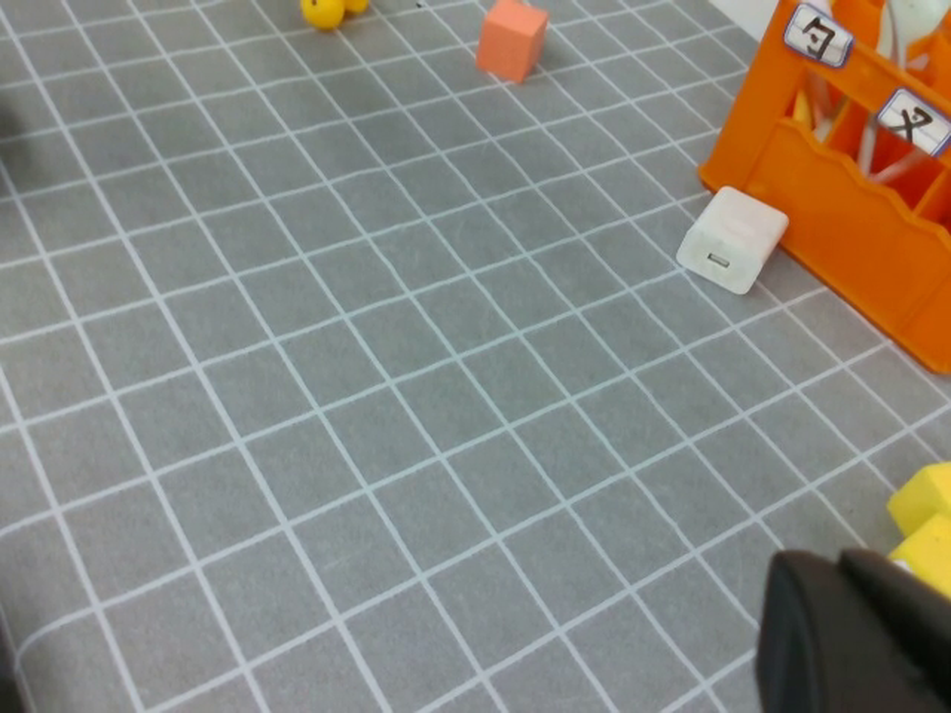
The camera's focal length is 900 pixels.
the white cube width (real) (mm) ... 46
